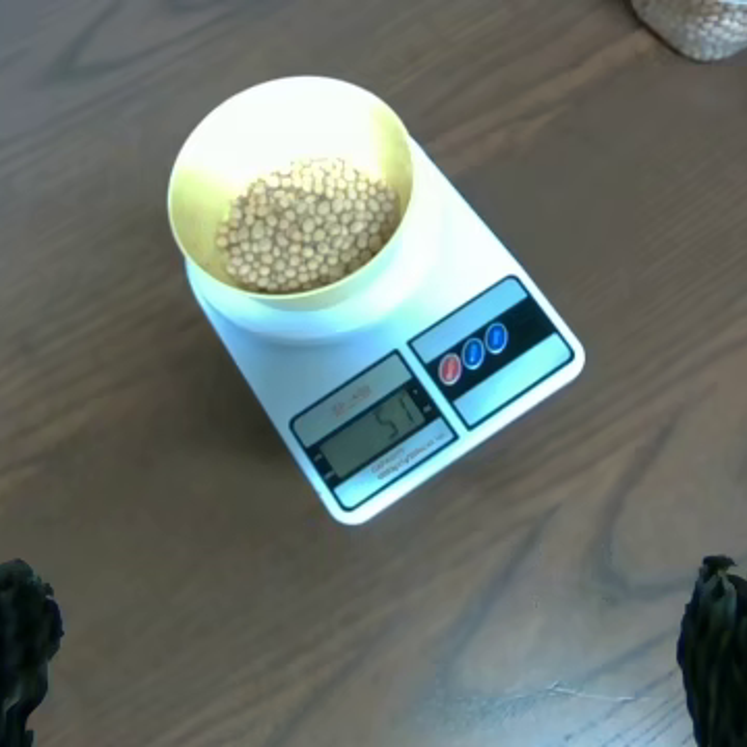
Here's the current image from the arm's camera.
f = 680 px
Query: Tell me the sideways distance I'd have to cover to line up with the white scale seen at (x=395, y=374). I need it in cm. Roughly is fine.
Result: 1 cm right
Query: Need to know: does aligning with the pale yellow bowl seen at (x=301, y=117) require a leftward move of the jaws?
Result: Yes
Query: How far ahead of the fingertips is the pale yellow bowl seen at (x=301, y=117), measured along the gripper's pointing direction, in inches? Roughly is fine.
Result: 12 in
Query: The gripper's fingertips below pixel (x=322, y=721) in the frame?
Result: No
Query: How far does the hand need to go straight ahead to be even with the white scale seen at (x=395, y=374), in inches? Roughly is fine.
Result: 9 in
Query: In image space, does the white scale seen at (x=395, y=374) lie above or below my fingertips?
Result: Above
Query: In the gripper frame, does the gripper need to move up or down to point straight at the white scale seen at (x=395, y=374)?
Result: Down
